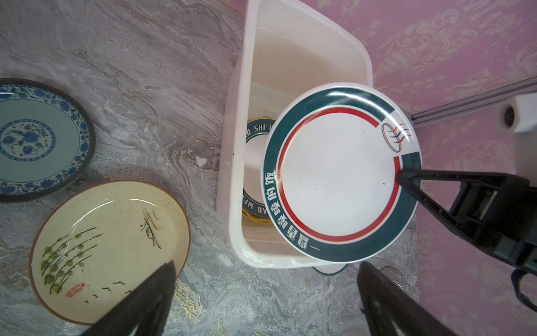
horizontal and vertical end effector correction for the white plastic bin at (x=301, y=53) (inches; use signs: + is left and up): [-2.6, +4.1]
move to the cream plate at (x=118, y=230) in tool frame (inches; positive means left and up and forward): [+8.7, -4.8, +6.0]
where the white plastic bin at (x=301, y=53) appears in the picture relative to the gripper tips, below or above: above
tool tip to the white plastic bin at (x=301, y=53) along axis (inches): 12.5
